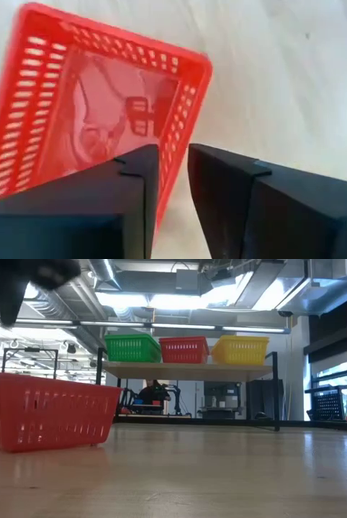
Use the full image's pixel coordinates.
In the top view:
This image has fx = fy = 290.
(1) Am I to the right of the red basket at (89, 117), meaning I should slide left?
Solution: Yes
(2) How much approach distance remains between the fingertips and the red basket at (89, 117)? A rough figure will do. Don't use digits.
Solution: Eleven centimetres
